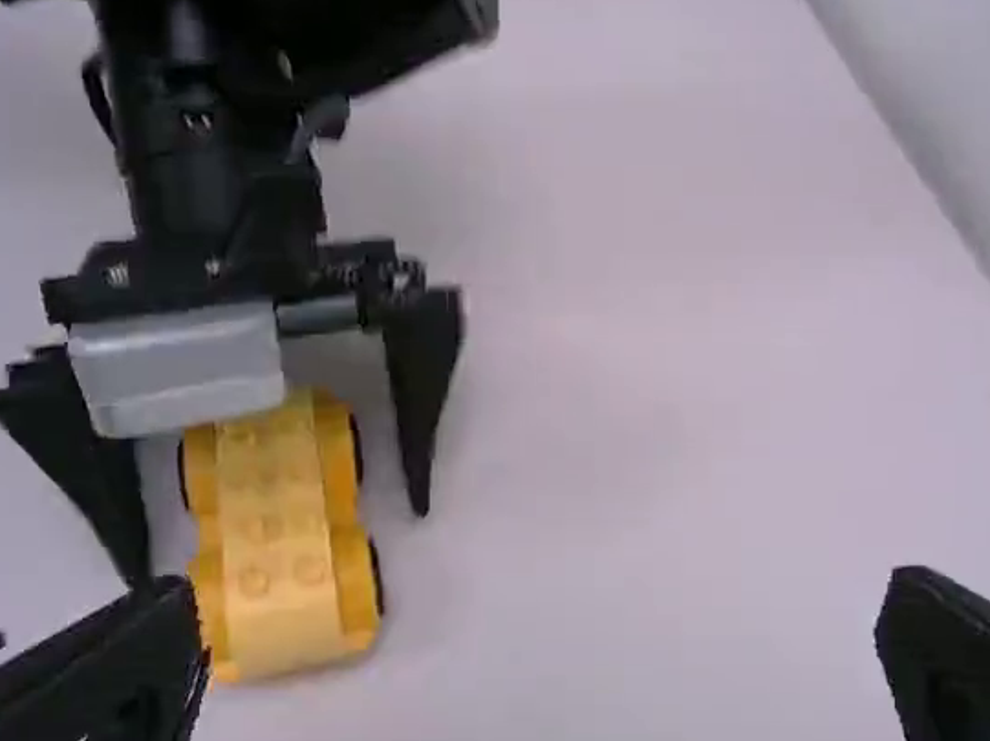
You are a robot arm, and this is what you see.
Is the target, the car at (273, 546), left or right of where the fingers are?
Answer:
left
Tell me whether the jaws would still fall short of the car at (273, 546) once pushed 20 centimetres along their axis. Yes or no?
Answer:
no
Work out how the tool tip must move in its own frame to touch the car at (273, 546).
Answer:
8.5 centimetres to the left, then 8.1 centimetres down, then 10.5 centimetres forward
